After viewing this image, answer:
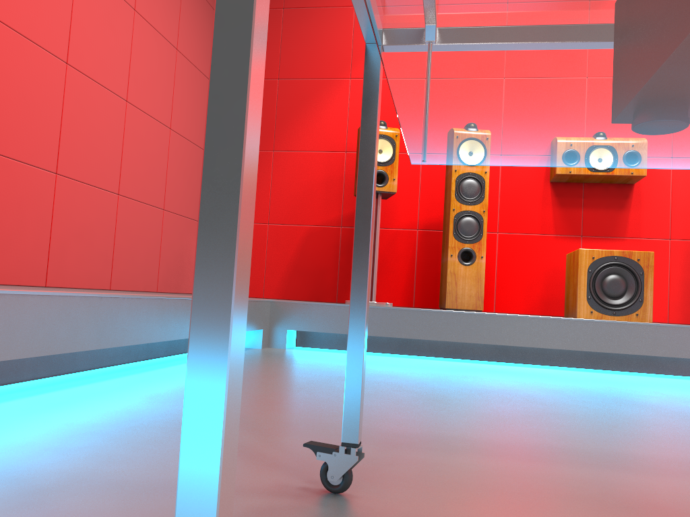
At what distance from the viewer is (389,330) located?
9.93 ft

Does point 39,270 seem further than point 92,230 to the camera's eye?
No

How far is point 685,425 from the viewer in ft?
5.16

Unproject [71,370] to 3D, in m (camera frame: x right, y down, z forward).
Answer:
(-0.84, 0.34, 1.83)

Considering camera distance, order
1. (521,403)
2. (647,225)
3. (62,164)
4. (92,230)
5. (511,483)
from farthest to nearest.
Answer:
(647,225) > (92,230) > (62,164) > (521,403) > (511,483)

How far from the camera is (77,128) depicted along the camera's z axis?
9.05 ft

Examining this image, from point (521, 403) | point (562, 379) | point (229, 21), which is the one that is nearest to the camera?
point (229, 21)

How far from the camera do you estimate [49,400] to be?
1.38 metres

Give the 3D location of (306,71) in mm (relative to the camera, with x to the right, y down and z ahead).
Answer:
(-258, -1267, 4049)

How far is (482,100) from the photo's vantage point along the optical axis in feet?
1.90

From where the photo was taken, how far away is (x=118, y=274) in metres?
3.15

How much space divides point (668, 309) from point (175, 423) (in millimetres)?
3236

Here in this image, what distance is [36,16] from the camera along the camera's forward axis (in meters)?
2.46

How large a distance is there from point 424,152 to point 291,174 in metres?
3.28

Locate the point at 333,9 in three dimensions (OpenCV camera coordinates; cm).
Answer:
(-8, -169, 405)

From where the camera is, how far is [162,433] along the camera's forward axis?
1.14 meters

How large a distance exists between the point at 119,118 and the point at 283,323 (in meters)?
1.36

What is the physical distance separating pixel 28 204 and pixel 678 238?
11.4 ft

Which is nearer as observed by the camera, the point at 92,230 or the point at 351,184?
the point at 92,230

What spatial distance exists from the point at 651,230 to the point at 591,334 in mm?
1115

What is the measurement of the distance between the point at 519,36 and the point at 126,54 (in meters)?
3.11

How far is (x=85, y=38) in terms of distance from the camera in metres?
2.79
